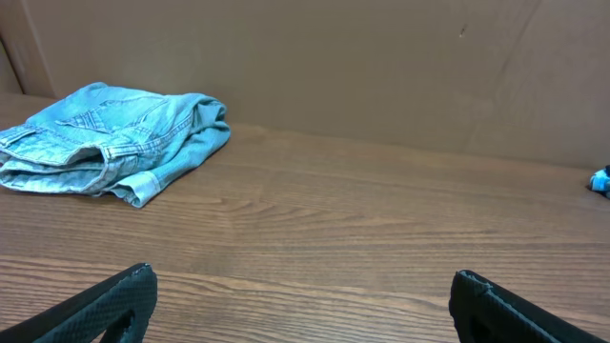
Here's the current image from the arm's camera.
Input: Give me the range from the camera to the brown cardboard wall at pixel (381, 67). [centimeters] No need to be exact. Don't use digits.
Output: fifty-five centimetres
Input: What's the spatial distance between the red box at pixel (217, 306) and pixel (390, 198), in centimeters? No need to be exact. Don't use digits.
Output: not found
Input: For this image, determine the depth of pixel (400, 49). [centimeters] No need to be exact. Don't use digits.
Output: fifty-three centimetres
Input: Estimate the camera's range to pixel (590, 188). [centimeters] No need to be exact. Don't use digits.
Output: fifty-eight centimetres
